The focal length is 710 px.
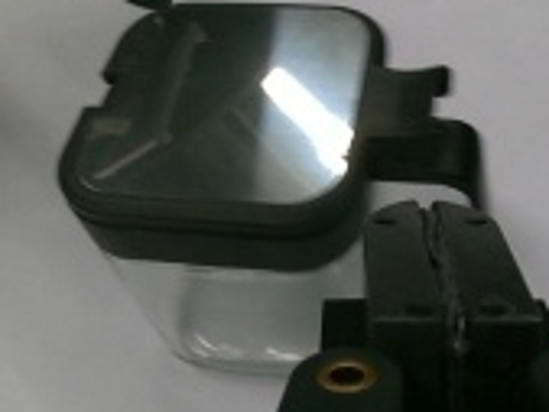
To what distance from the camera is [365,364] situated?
0.072 meters

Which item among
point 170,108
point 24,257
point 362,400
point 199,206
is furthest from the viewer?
point 24,257

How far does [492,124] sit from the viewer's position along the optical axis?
0.886 ft

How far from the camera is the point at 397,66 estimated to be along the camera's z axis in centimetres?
30.0

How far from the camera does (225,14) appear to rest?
20.1cm

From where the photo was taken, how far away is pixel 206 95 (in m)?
0.182

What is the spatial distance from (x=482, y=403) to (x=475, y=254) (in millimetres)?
21

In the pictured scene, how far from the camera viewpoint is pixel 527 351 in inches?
2.93

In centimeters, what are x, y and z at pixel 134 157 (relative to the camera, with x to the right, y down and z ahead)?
(-3.2, -1.1, 17.3)

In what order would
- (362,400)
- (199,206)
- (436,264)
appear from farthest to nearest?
(199,206) → (436,264) → (362,400)

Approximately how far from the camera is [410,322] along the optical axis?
3.06 inches

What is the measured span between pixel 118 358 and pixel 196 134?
99 millimetres

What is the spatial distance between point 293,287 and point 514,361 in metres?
0.112

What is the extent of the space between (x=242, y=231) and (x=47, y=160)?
169 mm

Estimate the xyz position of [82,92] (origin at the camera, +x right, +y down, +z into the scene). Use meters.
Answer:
(-0.083, -0.050, 0.324)

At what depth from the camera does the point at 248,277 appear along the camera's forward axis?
0.579 feet

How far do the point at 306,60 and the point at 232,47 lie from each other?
22 millimetres

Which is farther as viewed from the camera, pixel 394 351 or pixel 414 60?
pixel 414 60

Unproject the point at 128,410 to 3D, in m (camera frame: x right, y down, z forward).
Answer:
(-0.045, 0.064, 0.227)

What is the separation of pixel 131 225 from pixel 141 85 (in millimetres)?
43

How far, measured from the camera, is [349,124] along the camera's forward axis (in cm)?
16.6

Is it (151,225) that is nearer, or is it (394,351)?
(394,351)

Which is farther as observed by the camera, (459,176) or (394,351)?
(459,176)
